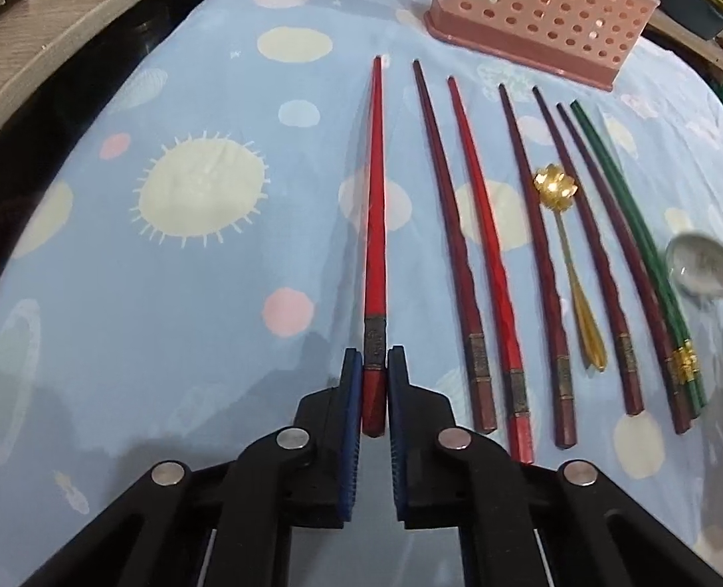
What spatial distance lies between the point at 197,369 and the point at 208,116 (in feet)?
0.459

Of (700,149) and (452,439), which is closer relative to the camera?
(452,439)

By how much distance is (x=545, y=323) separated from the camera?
0.170 metres

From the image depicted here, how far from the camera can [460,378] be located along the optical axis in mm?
154

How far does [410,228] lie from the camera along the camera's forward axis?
183 mm

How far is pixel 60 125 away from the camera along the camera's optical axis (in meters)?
0.422

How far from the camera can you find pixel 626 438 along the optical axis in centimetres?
14.8

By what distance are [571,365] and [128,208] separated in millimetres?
215

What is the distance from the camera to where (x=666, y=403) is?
0.519 ft

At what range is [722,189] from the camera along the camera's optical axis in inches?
10.05

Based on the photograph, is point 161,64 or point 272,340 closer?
point 272,340

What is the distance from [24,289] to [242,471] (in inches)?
6.11

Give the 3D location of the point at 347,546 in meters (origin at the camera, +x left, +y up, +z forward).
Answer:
(0.005, -0.087, 0.120)

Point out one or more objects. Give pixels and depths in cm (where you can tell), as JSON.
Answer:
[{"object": "bright red chopstick", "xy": [374, 234], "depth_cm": 17.2}, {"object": "gold flower spoon", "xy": [569, 259], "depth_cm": 19.0}, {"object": "wooden shelf", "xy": [40, 20]}, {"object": "blue cloth", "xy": [160, 326], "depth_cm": 14.6}]

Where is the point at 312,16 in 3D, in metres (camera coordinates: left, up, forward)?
(0.040, 0.212, 0.261)

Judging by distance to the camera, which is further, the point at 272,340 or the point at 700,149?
the point at 700,149

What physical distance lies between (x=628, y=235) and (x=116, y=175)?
0.285 m

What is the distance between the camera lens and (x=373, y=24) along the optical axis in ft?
0.874
